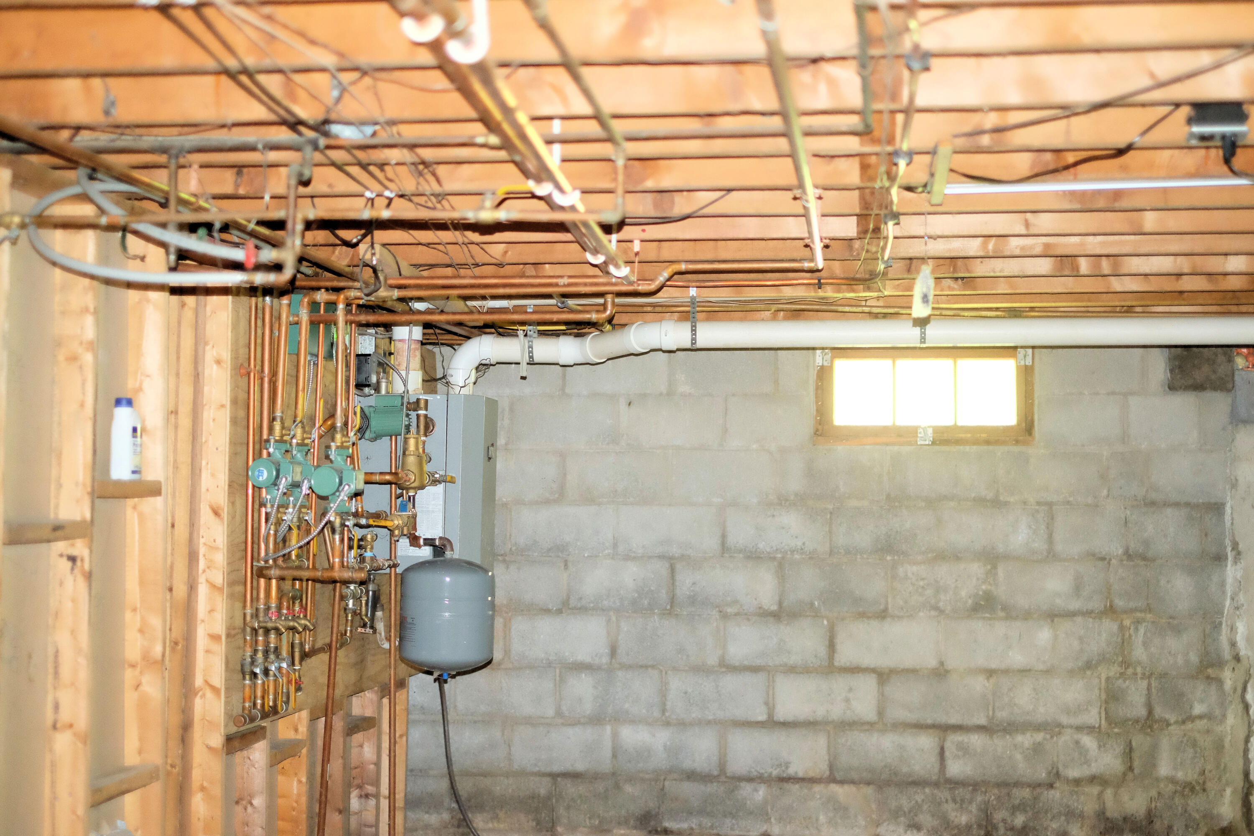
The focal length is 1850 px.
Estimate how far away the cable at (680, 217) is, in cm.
459.1
